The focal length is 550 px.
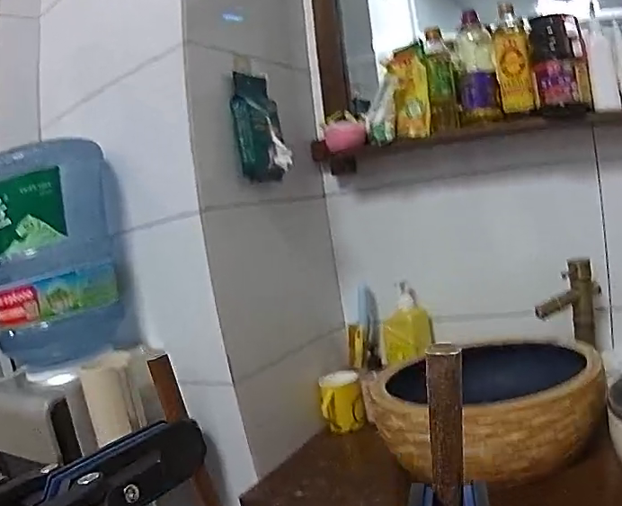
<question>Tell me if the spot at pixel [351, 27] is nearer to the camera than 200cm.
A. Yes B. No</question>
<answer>A</answer>
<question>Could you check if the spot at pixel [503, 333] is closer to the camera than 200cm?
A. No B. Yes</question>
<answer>B</answer>
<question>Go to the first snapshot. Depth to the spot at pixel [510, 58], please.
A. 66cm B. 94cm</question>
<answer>B</answer>
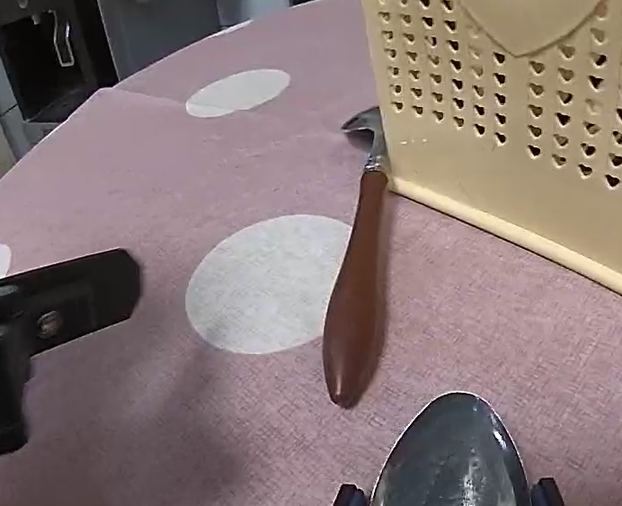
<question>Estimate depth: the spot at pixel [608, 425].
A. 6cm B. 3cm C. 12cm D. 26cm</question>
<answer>C</answer>
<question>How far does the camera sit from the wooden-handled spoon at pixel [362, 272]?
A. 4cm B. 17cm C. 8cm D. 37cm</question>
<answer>B</answer>
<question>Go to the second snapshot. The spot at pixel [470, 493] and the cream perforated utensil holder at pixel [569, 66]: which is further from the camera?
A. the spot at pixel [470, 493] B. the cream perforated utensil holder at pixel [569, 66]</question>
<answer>B</answer>
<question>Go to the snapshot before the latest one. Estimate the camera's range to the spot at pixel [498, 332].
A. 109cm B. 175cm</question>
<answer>A</answer>
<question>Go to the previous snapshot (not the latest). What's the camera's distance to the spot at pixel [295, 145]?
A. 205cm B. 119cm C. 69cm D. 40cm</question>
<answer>B</answer>
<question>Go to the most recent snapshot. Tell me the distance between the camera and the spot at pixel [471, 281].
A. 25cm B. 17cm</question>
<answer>B</answer>
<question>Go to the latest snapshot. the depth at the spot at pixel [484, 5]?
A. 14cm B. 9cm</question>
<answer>A</answer>
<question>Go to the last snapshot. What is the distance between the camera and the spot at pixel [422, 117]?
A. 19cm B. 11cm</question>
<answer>A</answer>
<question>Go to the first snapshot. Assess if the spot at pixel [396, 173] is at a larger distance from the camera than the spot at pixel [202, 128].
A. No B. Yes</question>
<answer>B</answer>
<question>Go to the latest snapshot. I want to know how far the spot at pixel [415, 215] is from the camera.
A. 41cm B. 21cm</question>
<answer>B</answer>
